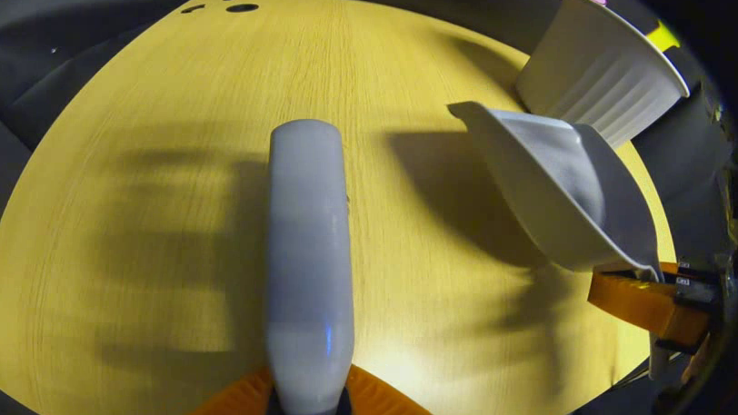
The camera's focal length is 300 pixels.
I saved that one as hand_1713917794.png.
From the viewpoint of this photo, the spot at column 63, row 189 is 130 millimetres away.
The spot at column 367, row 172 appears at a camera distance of 200 millimetres.
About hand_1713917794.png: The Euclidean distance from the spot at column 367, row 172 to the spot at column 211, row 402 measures 177 millimetres.
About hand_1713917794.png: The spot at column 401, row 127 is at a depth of 229 millimetres.
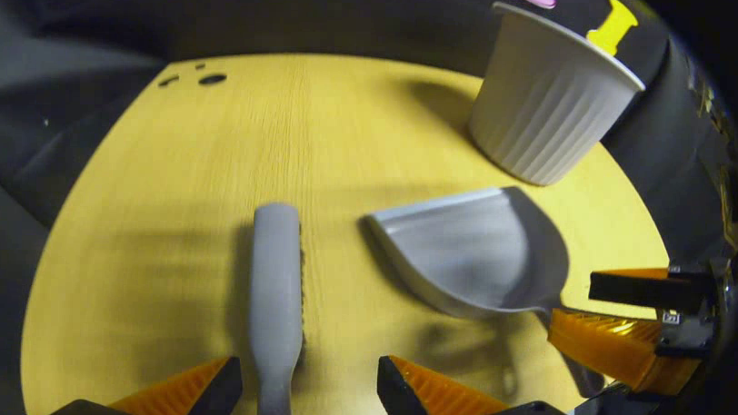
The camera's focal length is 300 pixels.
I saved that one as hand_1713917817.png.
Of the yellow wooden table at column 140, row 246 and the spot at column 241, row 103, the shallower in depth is the yellow wooden table at column 140, row 246.
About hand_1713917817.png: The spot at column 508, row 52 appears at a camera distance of 238 millimetres.
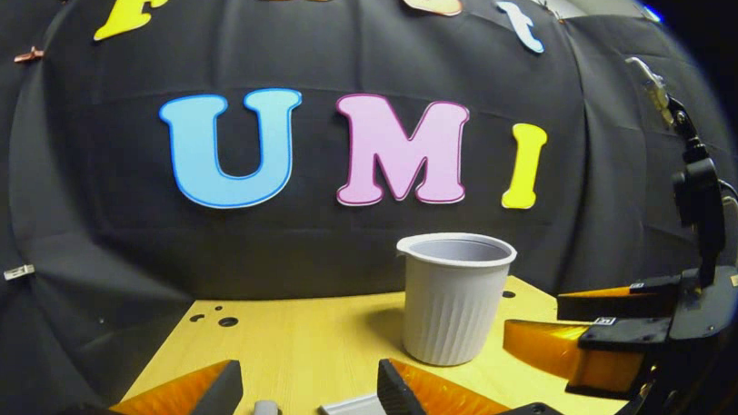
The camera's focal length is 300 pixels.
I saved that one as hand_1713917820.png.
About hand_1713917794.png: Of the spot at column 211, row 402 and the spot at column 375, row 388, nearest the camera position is the spot at column 211, row 402.
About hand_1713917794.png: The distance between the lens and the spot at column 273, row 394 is 90 millimetres.
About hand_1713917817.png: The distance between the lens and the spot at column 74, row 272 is 143 millimetres.
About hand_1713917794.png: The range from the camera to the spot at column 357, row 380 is 106 millimetres.
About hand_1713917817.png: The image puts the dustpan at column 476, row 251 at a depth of 240 millimetres.
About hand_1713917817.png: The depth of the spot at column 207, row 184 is 217 millimetres.
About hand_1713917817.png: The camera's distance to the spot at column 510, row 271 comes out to 235 millimetres.
